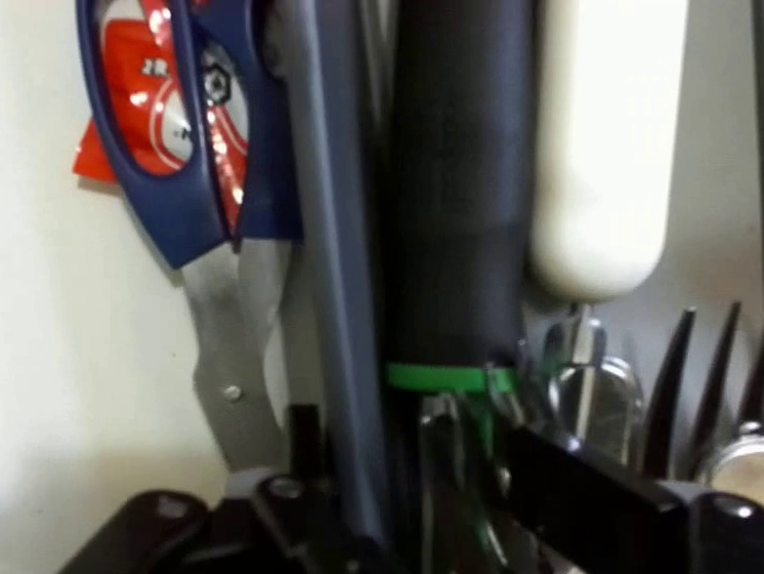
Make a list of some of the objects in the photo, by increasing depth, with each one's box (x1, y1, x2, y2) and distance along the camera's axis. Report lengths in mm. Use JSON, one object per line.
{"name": "black and green handle", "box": [381, 0, 536, 393], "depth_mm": 152}
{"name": "dark gray utensil", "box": [281, 0, 398, 548], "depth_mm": 153}
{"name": "red plastic packet", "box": [73, 0, 247, 225], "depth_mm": 187}
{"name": "blue-handled scissors", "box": [77, 0, 302, 469], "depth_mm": 187}

